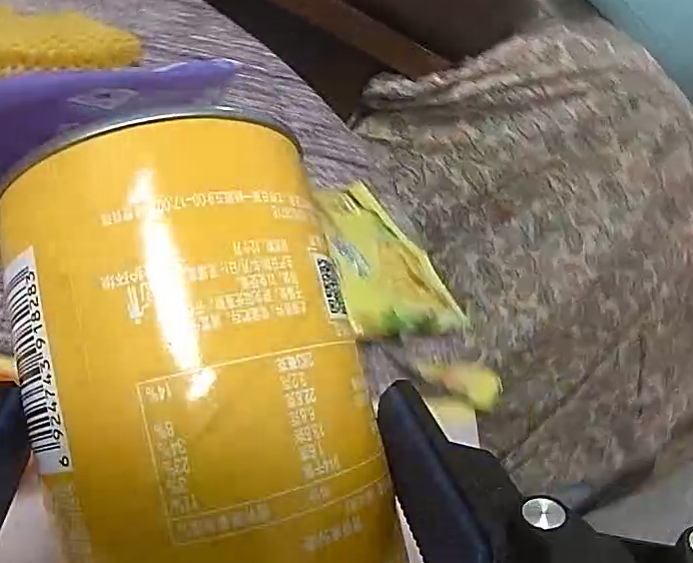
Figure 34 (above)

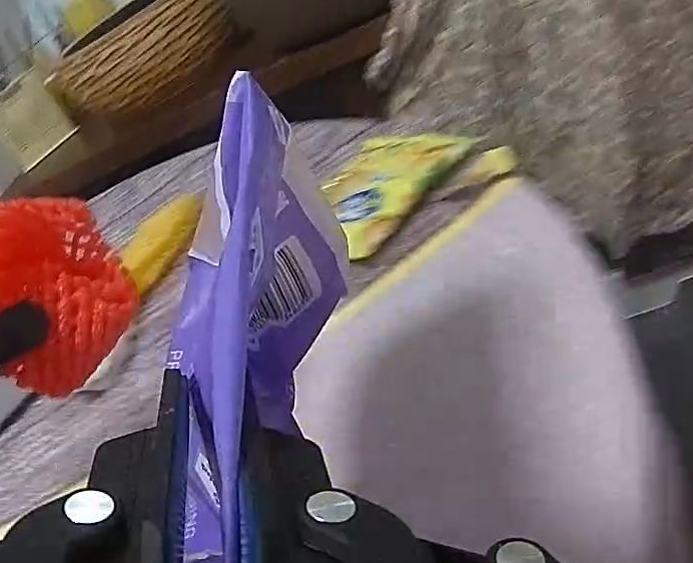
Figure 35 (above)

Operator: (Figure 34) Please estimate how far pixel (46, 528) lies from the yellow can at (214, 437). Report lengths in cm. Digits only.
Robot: 12
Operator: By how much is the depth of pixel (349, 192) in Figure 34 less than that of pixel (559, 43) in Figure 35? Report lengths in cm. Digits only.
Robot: 37
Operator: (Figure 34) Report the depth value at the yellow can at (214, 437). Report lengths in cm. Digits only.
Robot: 9
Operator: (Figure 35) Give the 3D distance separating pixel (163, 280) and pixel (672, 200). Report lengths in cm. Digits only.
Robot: 78
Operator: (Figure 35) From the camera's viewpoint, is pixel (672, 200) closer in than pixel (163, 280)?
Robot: nope
